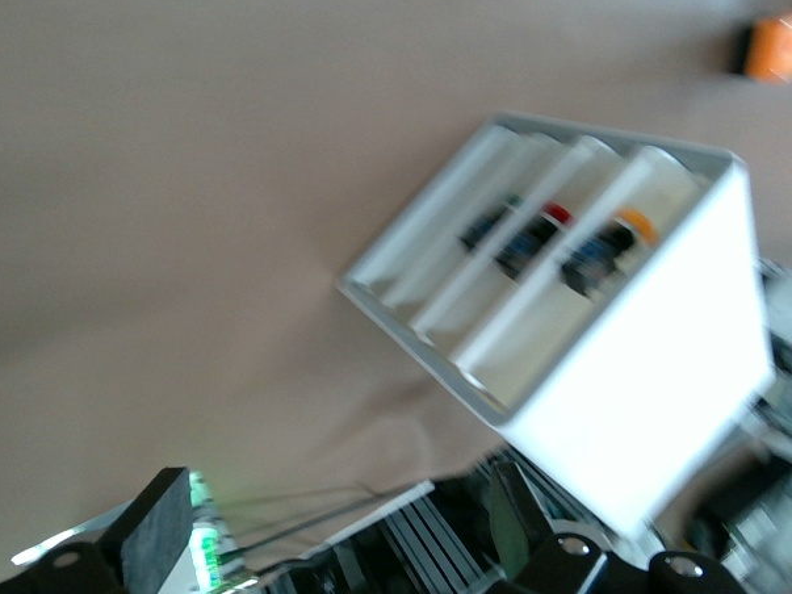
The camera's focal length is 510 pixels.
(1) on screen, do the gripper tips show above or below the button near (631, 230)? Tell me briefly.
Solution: In the picture, the gripper tips are below the button near (631, 230).
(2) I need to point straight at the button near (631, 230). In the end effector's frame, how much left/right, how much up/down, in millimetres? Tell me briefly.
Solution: Shift 221 millimetres to the right and 84 millimetres up.
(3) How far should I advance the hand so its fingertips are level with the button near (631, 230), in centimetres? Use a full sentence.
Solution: For the fingertips to be even with the button near (631, 230), the arm must advance 26.3 centimetres.
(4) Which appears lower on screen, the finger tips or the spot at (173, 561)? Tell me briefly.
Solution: In the photo, the spot at (173, 561) appears lower than the finger tips.
